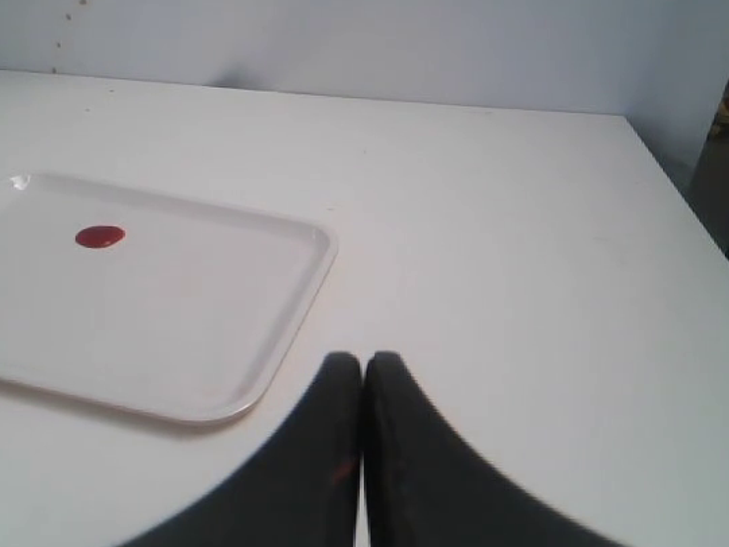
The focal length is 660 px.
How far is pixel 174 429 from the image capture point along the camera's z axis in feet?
1.07

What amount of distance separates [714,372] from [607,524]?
141 mm

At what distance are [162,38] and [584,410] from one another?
544mm

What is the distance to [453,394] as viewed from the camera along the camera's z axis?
1.186 ft

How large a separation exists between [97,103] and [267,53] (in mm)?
175

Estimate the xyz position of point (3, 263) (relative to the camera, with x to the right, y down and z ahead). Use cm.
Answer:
(-22.8, -0.7, 41.9)

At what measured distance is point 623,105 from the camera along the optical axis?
27.11 inches

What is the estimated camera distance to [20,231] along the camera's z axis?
1.475ft

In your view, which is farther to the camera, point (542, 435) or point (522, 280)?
point (522, 280)

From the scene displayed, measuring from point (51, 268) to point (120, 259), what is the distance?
41 millimetres

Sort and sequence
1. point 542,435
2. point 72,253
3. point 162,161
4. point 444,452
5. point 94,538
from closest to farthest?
1. point 444,452
2. point 94,538
3. point 542,435
4. point 72,253
5. point 162,161

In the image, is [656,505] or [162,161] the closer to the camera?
[656,505]

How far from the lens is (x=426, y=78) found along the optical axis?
683 mm

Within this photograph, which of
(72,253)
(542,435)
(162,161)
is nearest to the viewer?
(542,435)

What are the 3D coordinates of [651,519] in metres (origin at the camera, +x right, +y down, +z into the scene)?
(0.129, 0.110, 0.309)

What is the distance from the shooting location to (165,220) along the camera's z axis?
476 mm

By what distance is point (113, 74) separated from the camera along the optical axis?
696 mm

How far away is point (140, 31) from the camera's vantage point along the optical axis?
66.5 centimetres

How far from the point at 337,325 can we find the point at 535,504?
0.33 m

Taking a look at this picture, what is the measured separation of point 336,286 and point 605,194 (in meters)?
0.27

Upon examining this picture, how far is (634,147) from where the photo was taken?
0.65 metres

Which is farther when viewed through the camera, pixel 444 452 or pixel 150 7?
pixel 150 7

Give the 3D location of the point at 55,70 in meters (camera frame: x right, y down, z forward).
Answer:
(-0.327, -0.215, 0.696)
